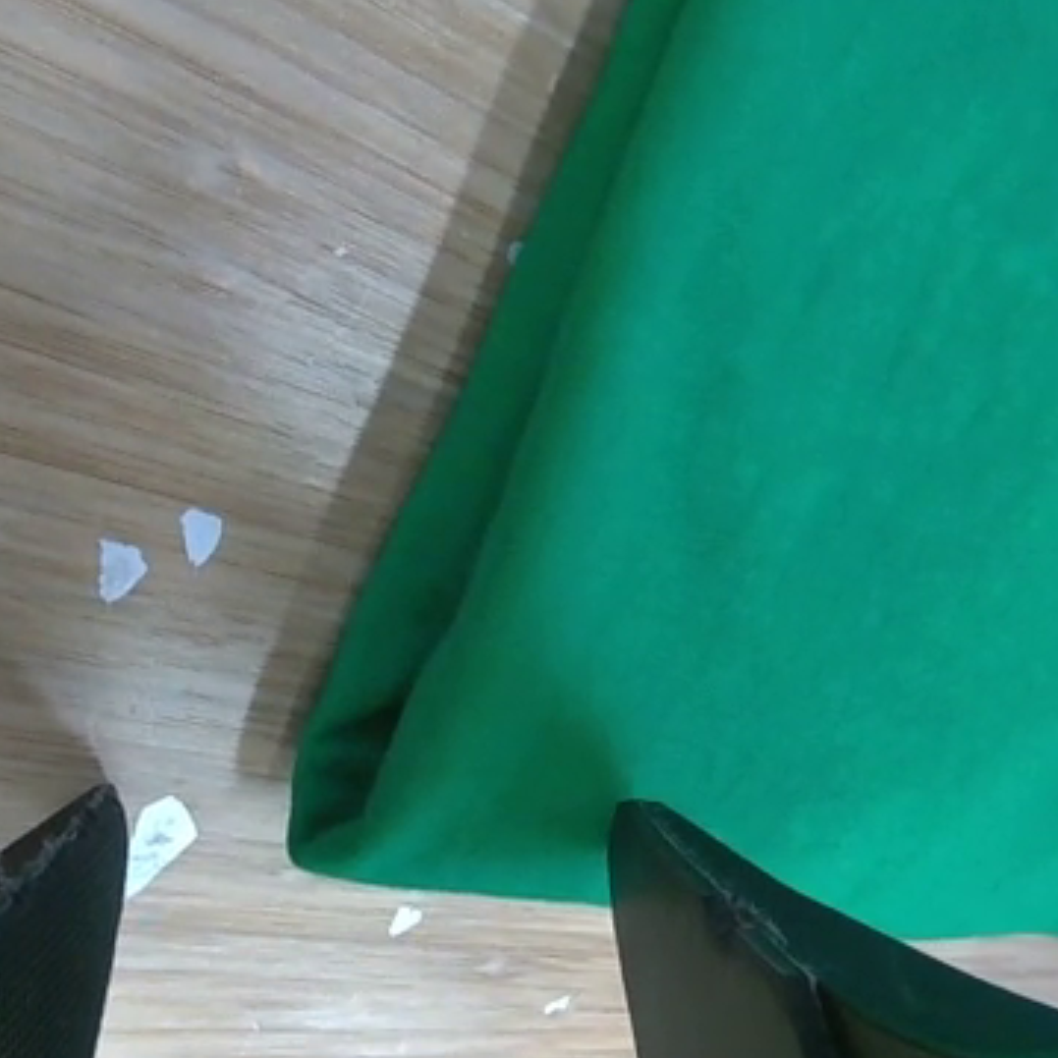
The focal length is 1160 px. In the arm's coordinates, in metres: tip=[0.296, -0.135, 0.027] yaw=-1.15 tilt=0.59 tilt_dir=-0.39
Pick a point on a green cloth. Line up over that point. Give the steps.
Green cloth: pixel (873, 511)
Going straight down, the gripper lands at: (374, 820)
Error right in the picture ≈ 0.077 m
Error up in the picture ≈ 0.031 m
Picture right, in the arm's axes = (cos(yaw), sin(yaw)) = (cos(-1.15), sin(-1.15)) = (0.408, -0.913)
Picture up, in the arm's axes = (-sin(yaw), cos(yaw)) = (0.913, 0.408)
Move = error right × picture right + error up × picture up = 0.077 × (0.408, -0.913) + 0.031 × (0.913, 0.408) = (0.060, -0.058) m
New position = tip + move = (0.296, -0.135) + (0.060, -0.058) = (0.356, -0.193) m
Length of the move = √(0.060² + (-0.058)²) = 0.083 m
Lined up already (within 0.02 m)? 0.083 ≥ 0.02, so no
